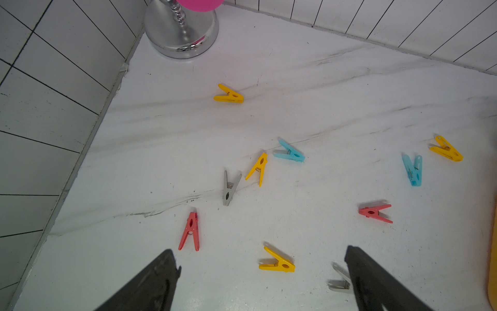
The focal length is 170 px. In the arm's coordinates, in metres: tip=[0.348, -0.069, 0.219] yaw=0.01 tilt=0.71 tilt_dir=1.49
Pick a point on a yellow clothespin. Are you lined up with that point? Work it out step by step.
Yellow clothespin: pixel (279, 264)
Where the gripper would land if lowered vertically: (246, 218)
Error right in the image ≈ 0.053 m
Error up in the image ≈ -0.064 m
Image right, in the arm's axes = (cos(yaw), sin(yaw)) = (cos(0.01), sin(0.01)) = (1.000, 0.010)
Image up, in the arm's axes = (-sin(yaw), cos(yaw)) = (-0.010, 1.000)
Move = error right · image right + error up · image up = 0.053 · (1.000, 0.010) + (-0.064) · (-0.010, 1.000) = (0.054, -0.063) m
Target = tip + move = (0.348, -0.069) + (0.054, -0.063) = (0.402, -0.132) m
Distance to move = √(0.054² + (-0.063)²) = 0.083 m
Lined up (within 0.02 m)? 0.083 ≥ 0.02, so no
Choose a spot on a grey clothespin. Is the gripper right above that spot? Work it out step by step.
Grey clothespin: pixel (342, 289)
Where the gripper would land if lowered vertically: (246, 218)
Error right in the image ≈ 0.149 m
Error up in the image ≈ -0.098 m
Image right, in the arm's axes = (cos(yaw), sin(yaw)) = (cos(0.01), sin(0.01)) = (1.000, 0.010)
Image up, in the arm's axes = (-sin(yaw), cos(yaw)) = (-0.010, 1.000)
Move = error right · image right + error up · image up = 0.149 · (1.000, 0.010) + (-0.098) · (-0.010, 1.000) = (0.150, -0.097) m
Target = tip + move = (0.348, -0.069) + (0.150, -0.097) = (0.498, -0.166) m
Distance to move = √(0.150² + (-0.097)²) = 0.179 m
Lined up (within 0.02 m)? 0.179 ≥ 0.02, so no
